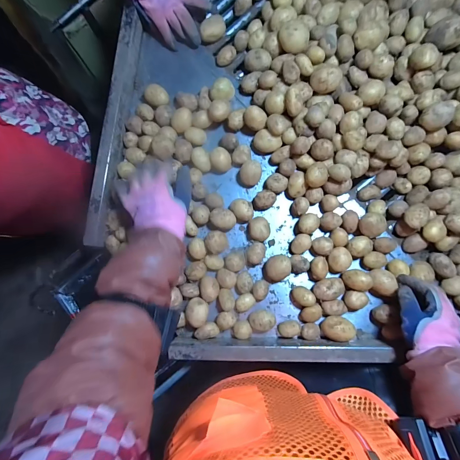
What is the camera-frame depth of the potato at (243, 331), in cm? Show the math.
Opposite edges: (232, 329), (252, 329)
Real size parallel to the image plane ≈ 3.7 cm
Size in the image = 252 − 232 = 20 px
Focal length ≈ 270 px
Depth = focal length × real size ÷ size in the image = 270 × 3.7 ÷ 20 = 50.0 cm
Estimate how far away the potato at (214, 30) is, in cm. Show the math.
Opposite edges: (212, 14), (212, 43)
Real size parallel to the image plane ≈ 6.0 cm
Size in the image = 43 − 14 = 29 px
Depth = focal length × real size ÷ size in the image = 270 × 6.0 ÷ 29 = 55.9 cm
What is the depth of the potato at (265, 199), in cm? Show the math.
Opposite edges: (252, 200), (276, 200)
Real size parallel to the image plane ≈ 4.6 cm
Size in the image = 276 − 252 = 24 px
Depth = focal length × real size ÷ size in the image = 270 × 4.6 ÷ 24 = 51.8 cm
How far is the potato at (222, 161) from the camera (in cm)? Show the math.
Opposite edges: (220, 146), (220, 173)
Real size parallel to the image plane ≈ 5.3 cm
Size in the image = 173 − 146 = 27 px
Depth = focal length × real size ÷ size in the image = 270 × 5.3 ÷ 27 = 53.0 cm
